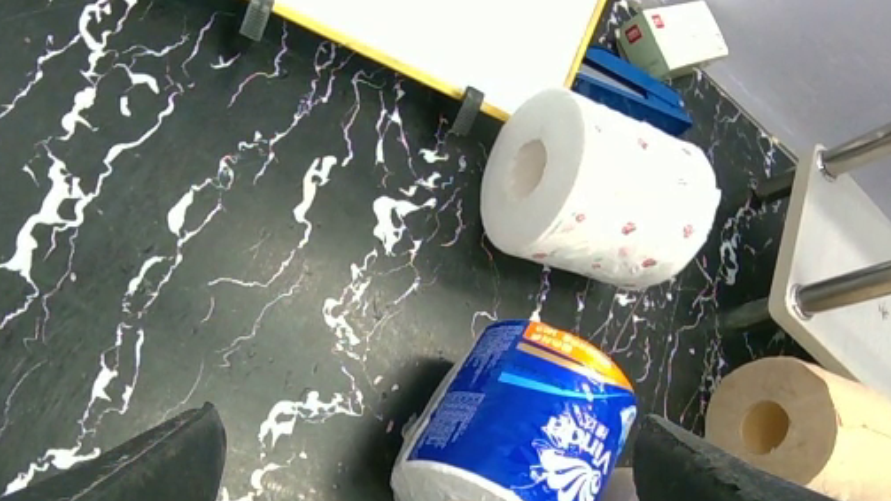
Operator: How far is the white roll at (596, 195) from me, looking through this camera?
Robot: About 40.9 centimetres
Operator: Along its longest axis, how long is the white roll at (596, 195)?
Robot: About 15.4 centimetres
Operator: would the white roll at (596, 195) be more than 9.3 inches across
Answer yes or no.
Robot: No
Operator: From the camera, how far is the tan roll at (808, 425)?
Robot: About 47.8 centimetres
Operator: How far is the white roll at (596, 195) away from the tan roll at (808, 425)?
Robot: About 23.0 centimetres
